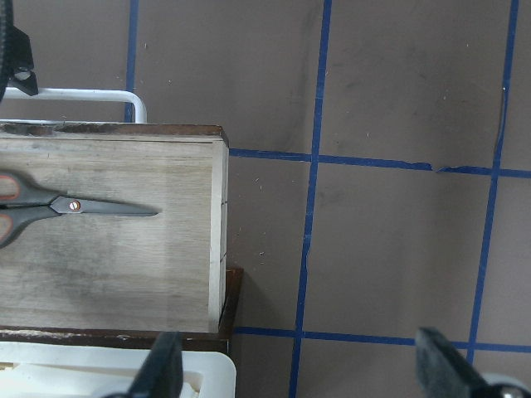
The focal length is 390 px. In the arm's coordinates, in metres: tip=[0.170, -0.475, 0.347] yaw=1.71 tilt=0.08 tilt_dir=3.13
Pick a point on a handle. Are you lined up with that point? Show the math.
Handle: at (17, 219)
Where the gripper would land: (276, 236)
Gap right in the image ≈ -0.216 m
Gap up in the image ≈ 0.042 m
Image right, in the arm's axes = (cos(yaw), sin(yaw)) = (cos(1.71), sin(1.71)) = (-0.139, 0.990)
Image up, in the arm's axes = (-sin(yaw), cos(yaw)) = (-0.990, -0.139)
Move = gap right * image right + gap up * image up = -0.216 * (-0.139, 0.990) + 0.042 * (-0.990, -0.139) = (-0.012, -0.220) m
Goal = tip + move = (0.170, -0.475) + (-0.012, -0.220) = (0.158, -0.695) m
Length of the move = sqrt((-0.012)^2 + (-0.220)^2) = 0.220 m
Lined up (within 0.02 m)? 0.220 >= 0.02, so no
